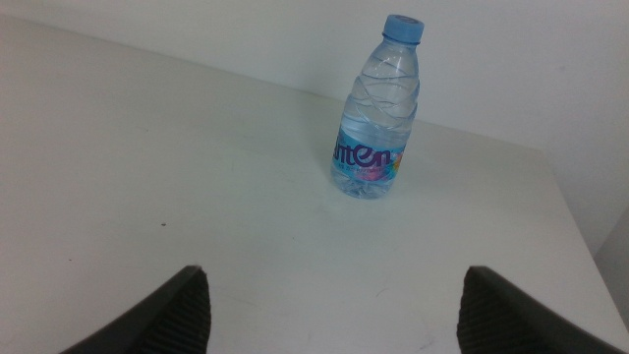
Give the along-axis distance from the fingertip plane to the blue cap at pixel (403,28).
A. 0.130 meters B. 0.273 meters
B. 0.273 meters
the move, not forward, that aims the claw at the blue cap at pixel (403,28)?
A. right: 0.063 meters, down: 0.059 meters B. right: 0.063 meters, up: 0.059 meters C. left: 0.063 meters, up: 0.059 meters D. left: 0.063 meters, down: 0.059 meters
B. right: 0.063 meters, up: 0.059 meters
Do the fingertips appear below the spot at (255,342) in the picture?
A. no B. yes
A. no
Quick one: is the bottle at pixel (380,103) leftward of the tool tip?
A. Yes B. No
B. No
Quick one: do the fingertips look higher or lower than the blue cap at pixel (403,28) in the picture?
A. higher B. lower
B. lower
